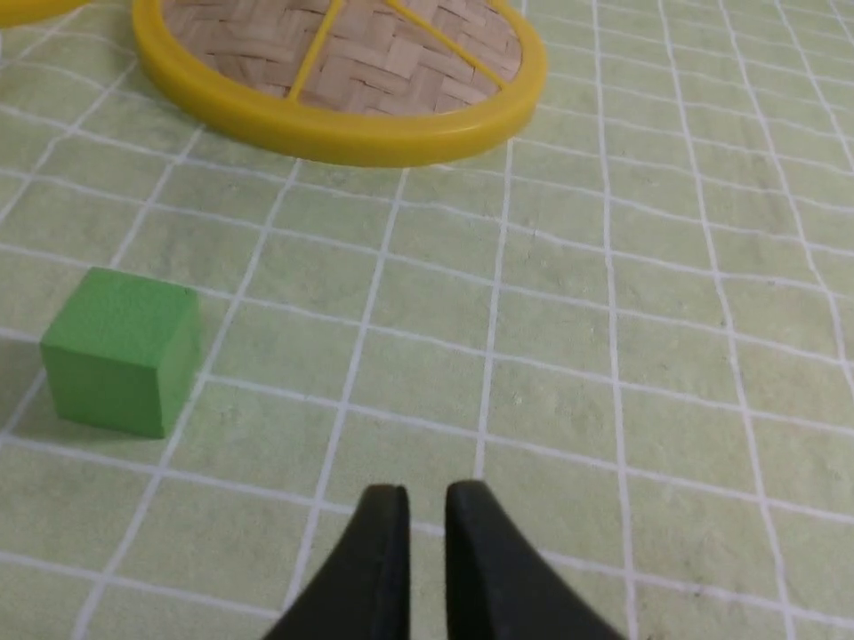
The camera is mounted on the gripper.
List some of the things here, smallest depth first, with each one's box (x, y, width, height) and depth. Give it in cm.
- green cube: [41, 268, 160, 169]; 23.1 cm
- yellow woven basket: [133, 0, 414, 166]; 38.5 cm

